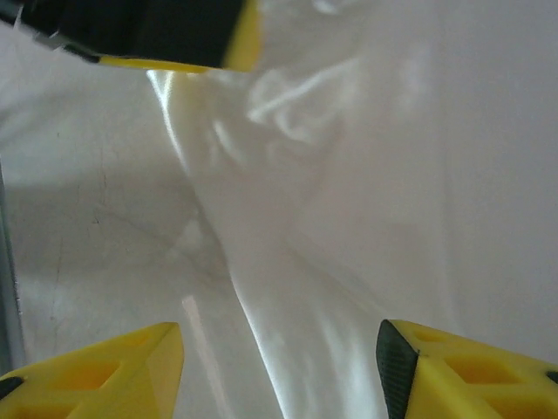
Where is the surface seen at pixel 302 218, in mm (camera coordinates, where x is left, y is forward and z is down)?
(-15, 189, 4)

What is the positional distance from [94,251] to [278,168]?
12.9 cm

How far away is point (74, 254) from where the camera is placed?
22.1cm

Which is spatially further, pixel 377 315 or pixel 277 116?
pixel 277 116

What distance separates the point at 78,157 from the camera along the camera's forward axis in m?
0.24

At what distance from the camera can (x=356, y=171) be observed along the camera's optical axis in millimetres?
189

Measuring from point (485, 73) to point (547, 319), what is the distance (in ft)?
0.42

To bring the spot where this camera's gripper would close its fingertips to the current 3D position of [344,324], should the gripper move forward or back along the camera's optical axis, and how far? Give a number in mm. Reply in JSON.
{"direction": "forward", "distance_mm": 76}

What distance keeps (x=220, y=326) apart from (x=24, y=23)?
0.494 feet

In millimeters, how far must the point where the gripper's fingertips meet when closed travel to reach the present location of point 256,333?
90

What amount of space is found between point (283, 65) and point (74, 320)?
0.677ft

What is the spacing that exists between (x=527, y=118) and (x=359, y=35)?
106mm

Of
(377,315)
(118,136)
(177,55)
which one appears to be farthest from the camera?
(118,136)

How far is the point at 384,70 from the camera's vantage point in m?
0.20

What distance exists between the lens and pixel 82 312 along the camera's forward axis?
0.683ft

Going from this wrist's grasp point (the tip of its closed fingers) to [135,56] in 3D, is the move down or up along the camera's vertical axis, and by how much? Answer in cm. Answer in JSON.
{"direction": "up", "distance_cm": 8.7}

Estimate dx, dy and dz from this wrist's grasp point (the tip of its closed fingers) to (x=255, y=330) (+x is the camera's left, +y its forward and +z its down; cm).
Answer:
(1.1, 8.5, 2.7)

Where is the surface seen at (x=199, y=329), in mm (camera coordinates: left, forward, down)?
(41, 186, 65)

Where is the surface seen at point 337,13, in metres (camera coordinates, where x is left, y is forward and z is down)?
(-0.041, 0.220, -0.127)

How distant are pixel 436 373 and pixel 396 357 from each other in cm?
1.7

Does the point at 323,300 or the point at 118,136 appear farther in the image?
the point at 118,136

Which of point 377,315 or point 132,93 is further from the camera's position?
point 132,93

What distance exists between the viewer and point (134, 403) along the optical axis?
66mm

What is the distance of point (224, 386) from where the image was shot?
174 millimetres

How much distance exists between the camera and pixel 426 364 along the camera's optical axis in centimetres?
6.7

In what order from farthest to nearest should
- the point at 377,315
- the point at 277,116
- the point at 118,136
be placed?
the point at 118,136 → the point at 277,116 → the point at 377,315

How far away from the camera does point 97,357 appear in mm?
72
